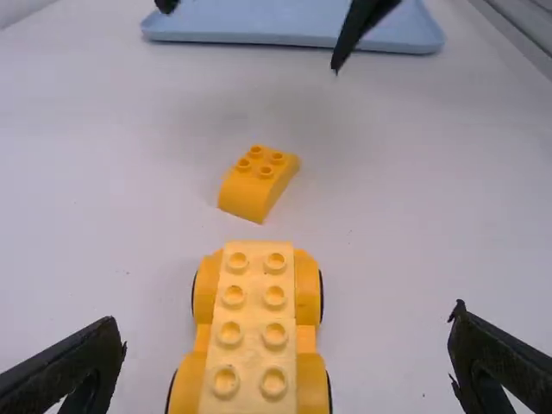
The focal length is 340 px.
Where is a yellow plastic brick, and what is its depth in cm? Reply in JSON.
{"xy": [257, 180], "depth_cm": 21.3}
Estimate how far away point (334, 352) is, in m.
0.160
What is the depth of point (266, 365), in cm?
11.6
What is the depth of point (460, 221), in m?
0.221
